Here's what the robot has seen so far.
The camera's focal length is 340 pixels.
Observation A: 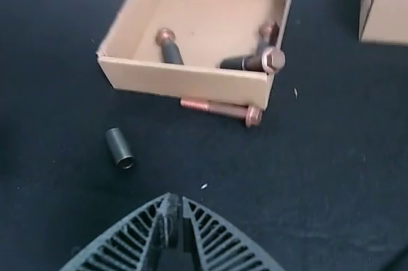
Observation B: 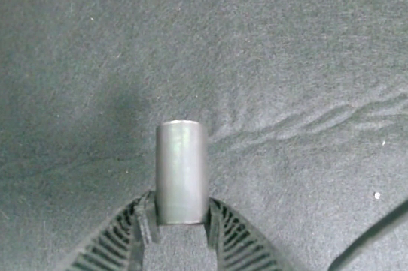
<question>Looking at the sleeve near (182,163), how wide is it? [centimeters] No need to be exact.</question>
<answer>2</answer>
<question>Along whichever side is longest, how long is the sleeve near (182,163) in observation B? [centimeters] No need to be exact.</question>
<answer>4</answer>
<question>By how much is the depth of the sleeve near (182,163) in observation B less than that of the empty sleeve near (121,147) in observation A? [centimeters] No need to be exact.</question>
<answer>15</answer>
